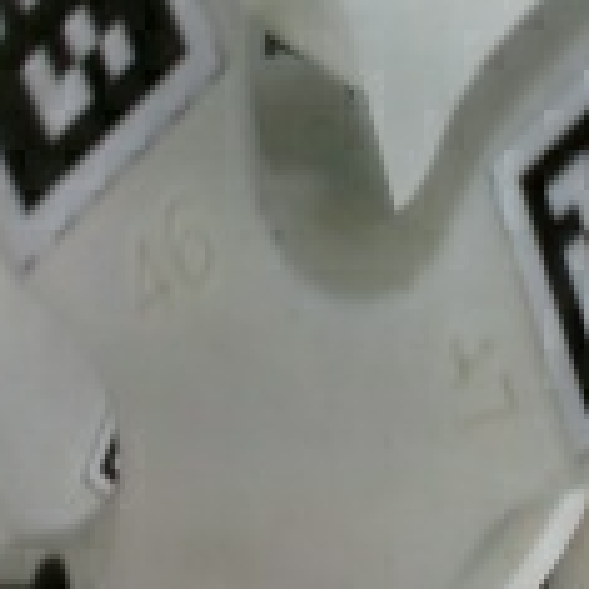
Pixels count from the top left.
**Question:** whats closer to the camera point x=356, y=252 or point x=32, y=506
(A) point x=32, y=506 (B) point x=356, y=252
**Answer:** B

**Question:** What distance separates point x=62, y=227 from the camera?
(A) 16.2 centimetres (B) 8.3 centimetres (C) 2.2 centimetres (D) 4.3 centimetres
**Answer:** B

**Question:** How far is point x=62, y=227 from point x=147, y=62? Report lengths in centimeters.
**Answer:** 1.3 centimetres.

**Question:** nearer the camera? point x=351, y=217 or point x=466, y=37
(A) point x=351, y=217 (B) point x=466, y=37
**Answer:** A

